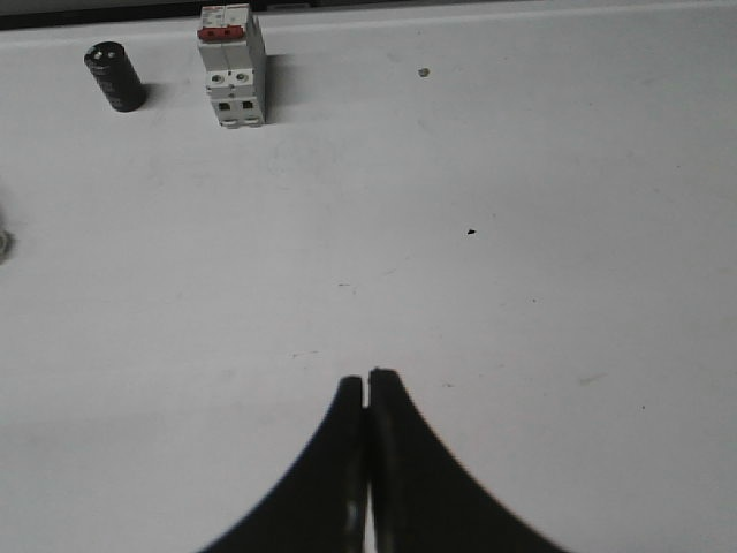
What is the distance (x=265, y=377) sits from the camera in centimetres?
34.8

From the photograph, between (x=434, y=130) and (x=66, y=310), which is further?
(x=434, y=130)

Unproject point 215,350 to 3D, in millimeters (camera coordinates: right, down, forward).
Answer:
(-94, 55, 358)

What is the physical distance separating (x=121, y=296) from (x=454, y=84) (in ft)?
0.993

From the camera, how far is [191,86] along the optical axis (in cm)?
47.6

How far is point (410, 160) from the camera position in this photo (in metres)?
0.429

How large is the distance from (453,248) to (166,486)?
9.02 inches

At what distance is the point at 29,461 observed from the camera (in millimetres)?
328

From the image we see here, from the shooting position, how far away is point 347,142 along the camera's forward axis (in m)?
0.441

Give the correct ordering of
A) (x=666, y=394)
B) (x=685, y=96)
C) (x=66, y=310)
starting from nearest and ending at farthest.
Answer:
(x=666, y=394) < (x=66, y=310) < (x=685, y=96)

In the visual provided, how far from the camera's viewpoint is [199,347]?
360 mm

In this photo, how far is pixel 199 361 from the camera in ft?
1.166

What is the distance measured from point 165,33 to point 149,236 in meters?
0.215

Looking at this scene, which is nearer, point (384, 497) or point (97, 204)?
point (384, 497)

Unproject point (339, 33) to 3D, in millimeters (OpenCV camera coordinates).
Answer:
(-23, -202, 503)

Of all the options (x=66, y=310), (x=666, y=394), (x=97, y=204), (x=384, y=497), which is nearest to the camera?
(x=384, y=497)

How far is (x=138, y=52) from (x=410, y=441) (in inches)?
19.92

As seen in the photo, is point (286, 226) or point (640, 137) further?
point (640, 137)

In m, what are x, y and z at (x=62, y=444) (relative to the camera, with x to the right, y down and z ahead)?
(-0.175, 0.105, 0.332)

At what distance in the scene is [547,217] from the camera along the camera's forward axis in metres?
0.399

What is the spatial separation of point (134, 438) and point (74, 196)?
0.635 ft

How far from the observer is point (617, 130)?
437 millimetres

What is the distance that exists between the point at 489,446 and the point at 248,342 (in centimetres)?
15.9
